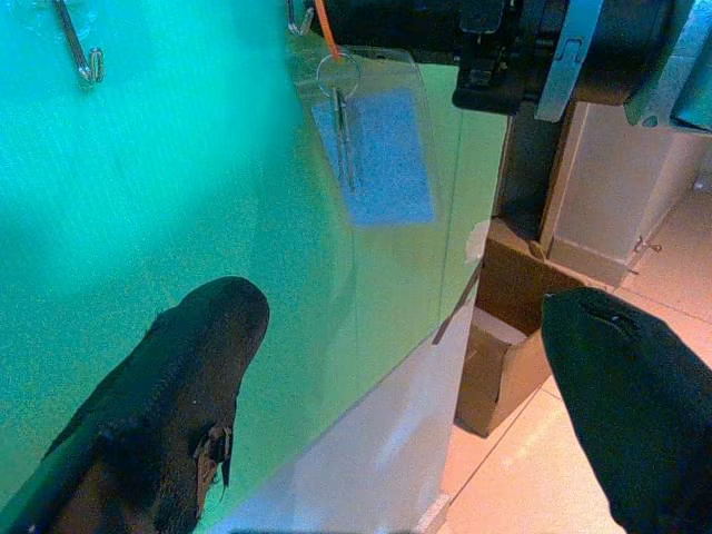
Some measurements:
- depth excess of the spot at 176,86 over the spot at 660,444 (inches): 4
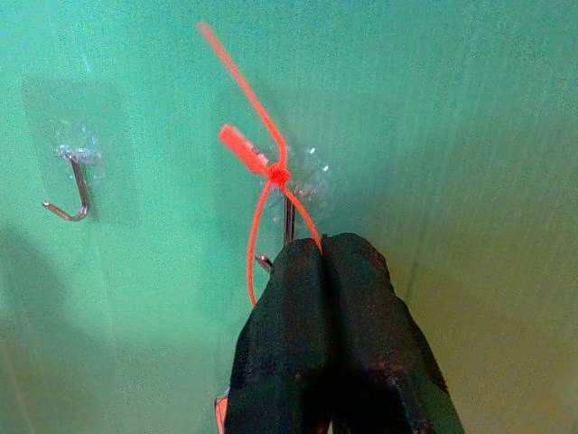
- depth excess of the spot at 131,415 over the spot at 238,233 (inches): 3
